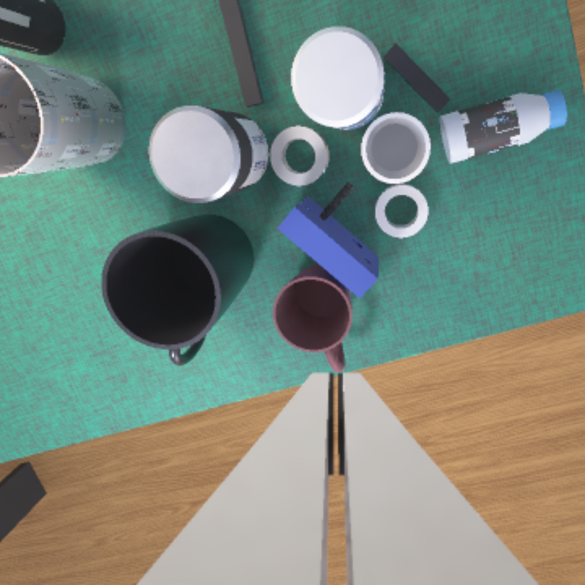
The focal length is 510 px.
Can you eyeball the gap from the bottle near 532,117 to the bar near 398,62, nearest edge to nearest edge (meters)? 0.008
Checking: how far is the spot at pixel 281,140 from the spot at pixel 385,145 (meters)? 0.097
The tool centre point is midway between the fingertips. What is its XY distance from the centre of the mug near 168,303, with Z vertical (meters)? 0.170
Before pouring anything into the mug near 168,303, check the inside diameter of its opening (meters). 0.091
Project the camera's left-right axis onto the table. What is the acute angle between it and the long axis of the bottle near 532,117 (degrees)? 17
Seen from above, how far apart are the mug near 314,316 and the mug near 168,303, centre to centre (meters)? 0.120
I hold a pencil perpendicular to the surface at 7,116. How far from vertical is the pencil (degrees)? 88
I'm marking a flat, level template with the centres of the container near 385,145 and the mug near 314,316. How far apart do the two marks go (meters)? 0.161
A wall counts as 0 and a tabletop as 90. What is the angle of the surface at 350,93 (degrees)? 90
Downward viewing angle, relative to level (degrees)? 70
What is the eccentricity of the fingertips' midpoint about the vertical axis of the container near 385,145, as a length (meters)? 0.067
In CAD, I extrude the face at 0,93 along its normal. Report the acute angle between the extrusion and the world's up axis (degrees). 88
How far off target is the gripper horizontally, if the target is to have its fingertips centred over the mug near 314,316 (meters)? 0.095
